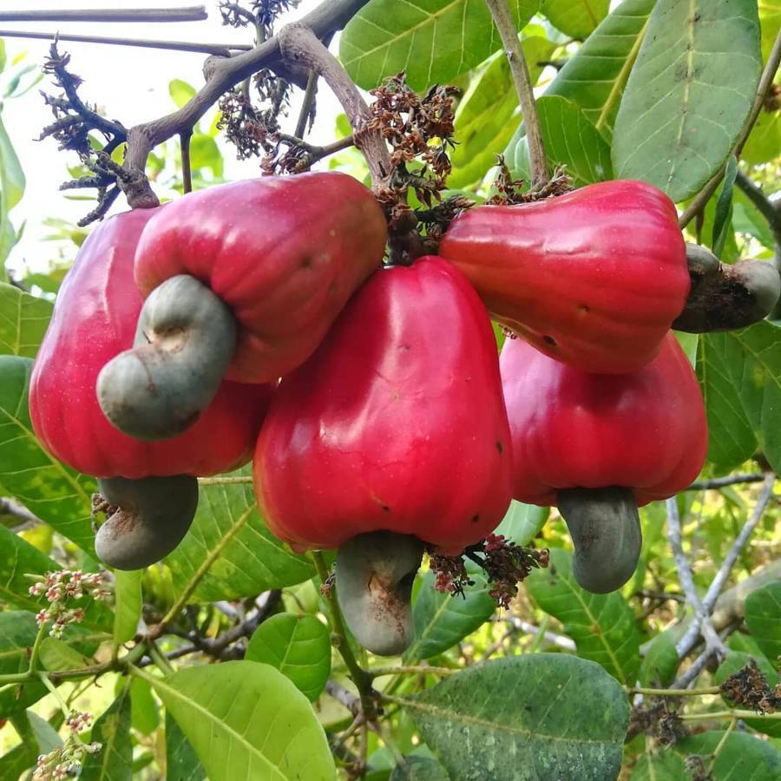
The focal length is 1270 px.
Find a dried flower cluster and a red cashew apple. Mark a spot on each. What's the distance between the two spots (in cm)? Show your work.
Dried flower cluster: at (80, 132), depth ≈ 36.1 cm
Red cashew apple: at (390, 441), depth ≈ 31.4 cm
Difference in the image plane ≈ 12.3 cm
Depth difference = 36.1 − 31.4 = 4.7 cm
Straight-line distance = √(difference in the image plane² + depth difference²) = √(12.3² + 4.7²) = 13.2 cm
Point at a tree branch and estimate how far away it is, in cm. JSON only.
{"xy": [344, 92], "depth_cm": 35.5}
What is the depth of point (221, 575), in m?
0.498
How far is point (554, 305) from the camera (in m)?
0.337
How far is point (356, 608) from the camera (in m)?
0.325
